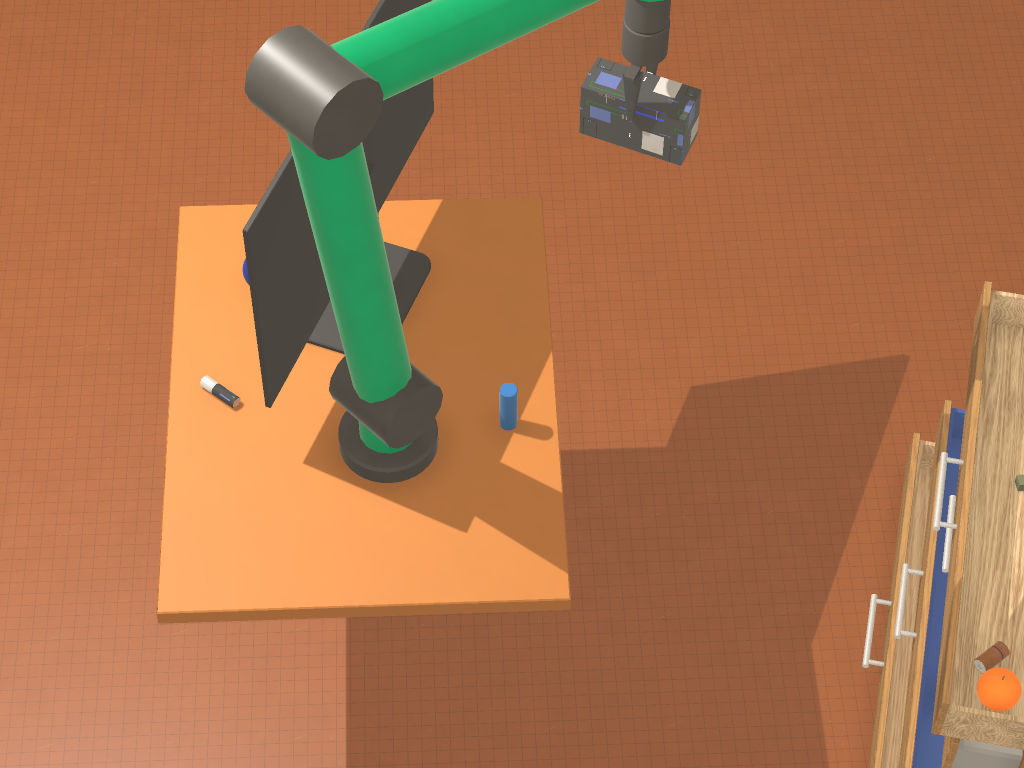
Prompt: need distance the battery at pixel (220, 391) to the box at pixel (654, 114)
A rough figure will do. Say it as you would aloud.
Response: Seventy-five centimetres.

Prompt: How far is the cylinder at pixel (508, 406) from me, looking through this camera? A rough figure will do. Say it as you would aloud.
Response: Three hundred twenty-one centimetres.

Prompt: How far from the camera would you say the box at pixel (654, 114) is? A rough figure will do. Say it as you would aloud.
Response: Three hundred fourteen centimetres.

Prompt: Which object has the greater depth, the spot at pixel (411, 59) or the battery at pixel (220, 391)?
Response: The battery at pixel (220, 391).

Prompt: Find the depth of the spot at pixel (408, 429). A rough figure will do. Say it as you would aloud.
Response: Three hundred thirteen centimetres.

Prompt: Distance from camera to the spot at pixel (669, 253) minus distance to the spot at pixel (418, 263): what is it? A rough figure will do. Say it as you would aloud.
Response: Ninety-nine centimetres.

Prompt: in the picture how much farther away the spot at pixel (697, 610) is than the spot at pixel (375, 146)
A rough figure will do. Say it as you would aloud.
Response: Sixty-seven centimetres.

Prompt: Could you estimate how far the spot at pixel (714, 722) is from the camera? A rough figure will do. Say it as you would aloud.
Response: Three hundred eighty centimetres.

